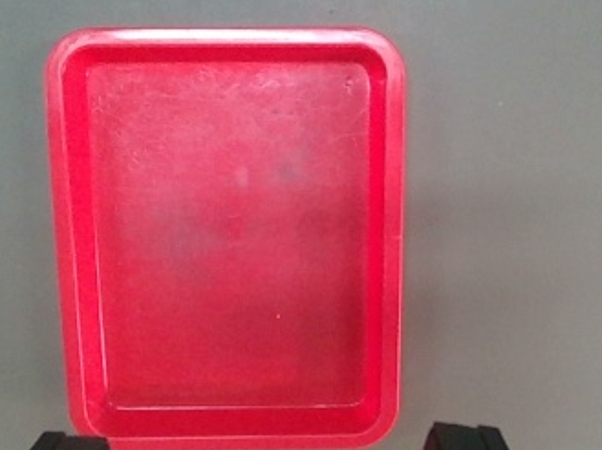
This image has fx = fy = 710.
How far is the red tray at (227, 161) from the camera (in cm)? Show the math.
Actual size: about 33.0 cm
Opposite edges: (225, 30), (225, 447)
Apparent size = 447 - 30 = 417 px
Depth = focal length * actual size / apparent size = 710 * 33.0 / 417 = 56.2 cm
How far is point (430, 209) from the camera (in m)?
0.569
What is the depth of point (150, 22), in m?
0.536
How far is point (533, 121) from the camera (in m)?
0.557
